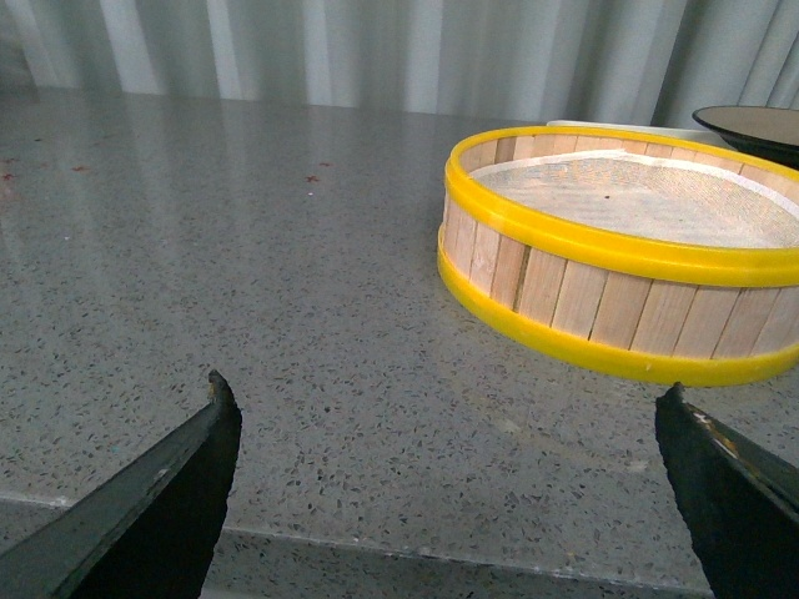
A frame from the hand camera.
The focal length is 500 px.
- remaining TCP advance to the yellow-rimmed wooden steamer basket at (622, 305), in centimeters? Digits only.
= 10.8
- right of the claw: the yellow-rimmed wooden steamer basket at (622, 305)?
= Yes
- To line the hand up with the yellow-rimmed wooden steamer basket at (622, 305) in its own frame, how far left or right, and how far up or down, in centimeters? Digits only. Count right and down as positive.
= (8.7, 3.7)
